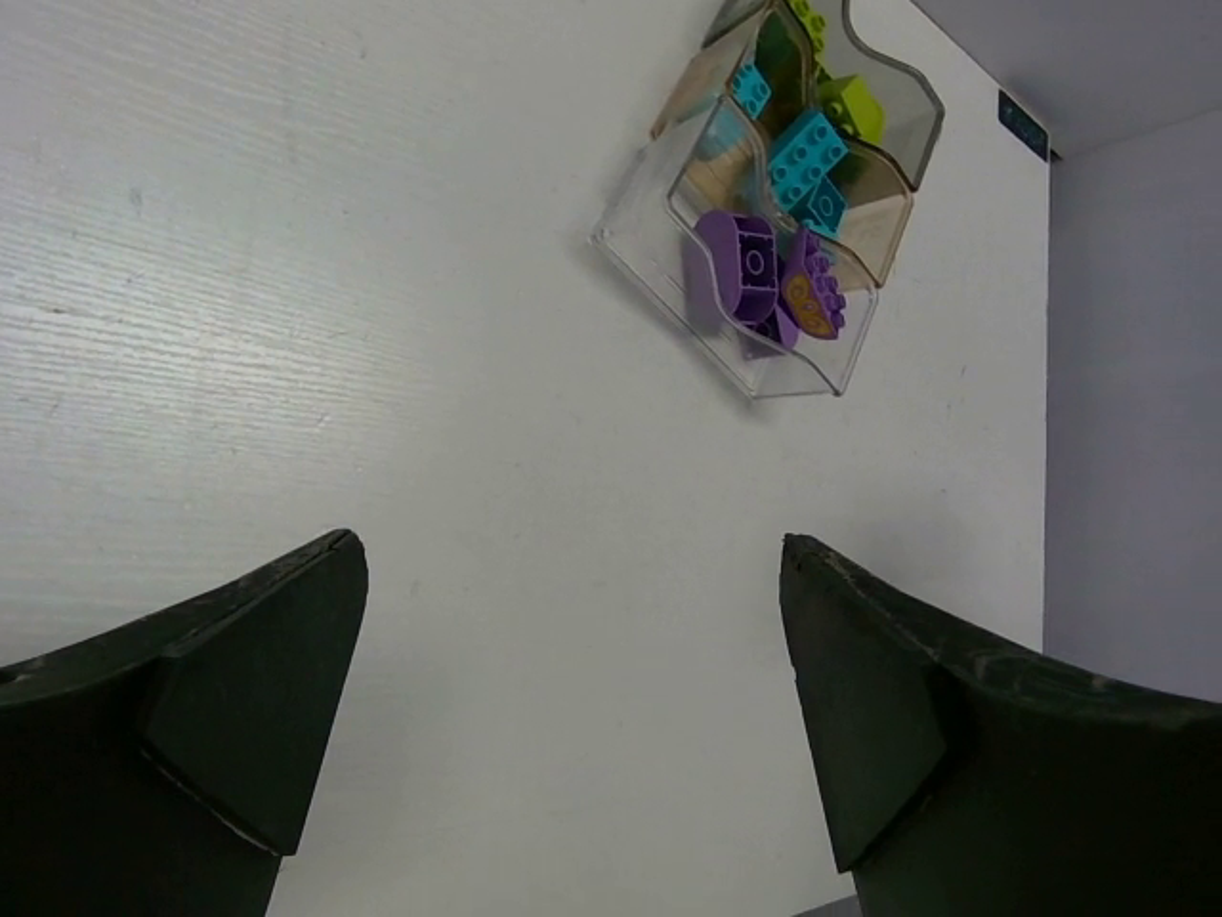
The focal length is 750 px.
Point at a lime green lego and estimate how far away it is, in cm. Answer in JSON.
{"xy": [846, 100], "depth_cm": 46.0}
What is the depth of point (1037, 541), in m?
0.716
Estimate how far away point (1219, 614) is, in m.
0.659
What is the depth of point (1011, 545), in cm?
68.1
